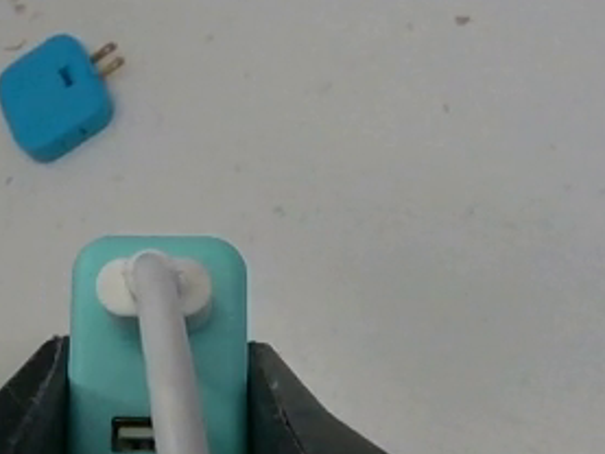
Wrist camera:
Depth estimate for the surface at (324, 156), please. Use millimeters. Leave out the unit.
416
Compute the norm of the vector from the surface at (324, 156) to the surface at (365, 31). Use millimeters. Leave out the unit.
70
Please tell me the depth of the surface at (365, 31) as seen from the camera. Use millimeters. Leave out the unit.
438
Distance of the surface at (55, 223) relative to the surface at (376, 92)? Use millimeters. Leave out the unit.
176
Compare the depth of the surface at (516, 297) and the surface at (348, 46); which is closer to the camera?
surface at (516, 297)
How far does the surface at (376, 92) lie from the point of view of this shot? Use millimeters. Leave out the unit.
423
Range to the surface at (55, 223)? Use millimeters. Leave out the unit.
441
